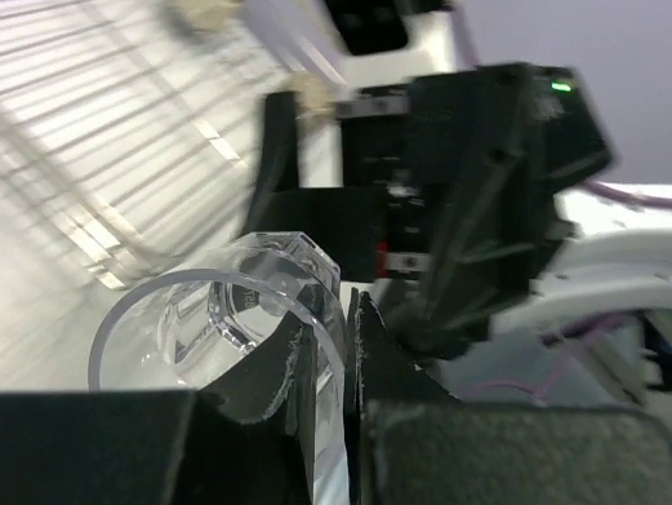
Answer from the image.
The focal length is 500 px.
how far away is point (17,41) from the camera in this shot
a: 9.2 inches
b: 34.7 inches
c: 17.9 inches
c
Work out how far point (640,110) is from the camera's viewpoint.
a: 70.6 inches
b: 40.8 inches
c: 122.1 inches
d: 23.6 inches
d
Compared with point (631,110), is point (399,71) farther from the camera?
a: Yes
b: No
b
Estimate depth: point (668,199).
a: 14.4 inches
b: 62.8 inches
c: 38.4 inches
d: 23.5 inches
a
Which is nearer in depth, point (565,18) or point (272,116)?
a: point (272,116)
b: point (565,18)
a
